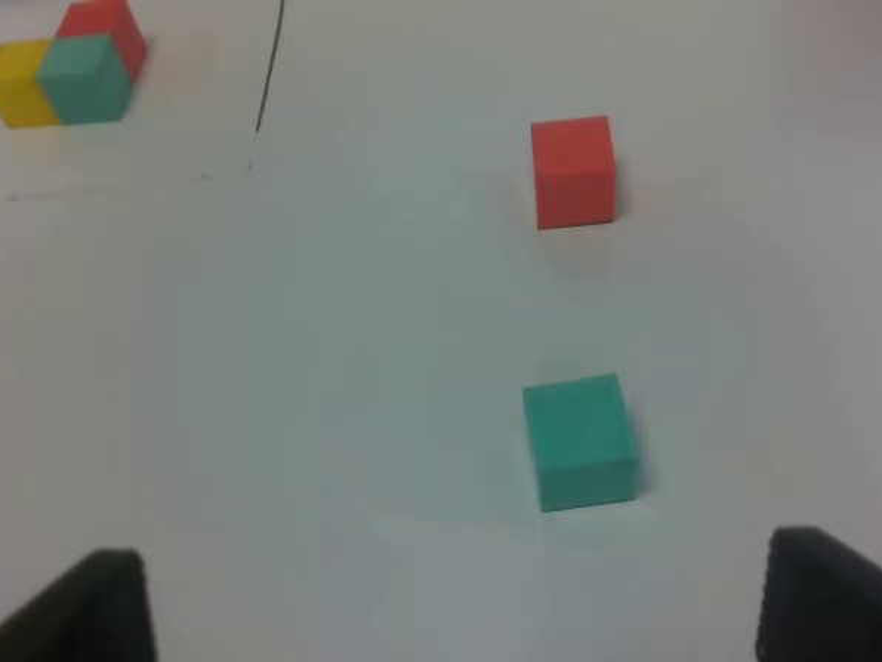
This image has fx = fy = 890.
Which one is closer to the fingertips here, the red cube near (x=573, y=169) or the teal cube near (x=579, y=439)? the teal cube
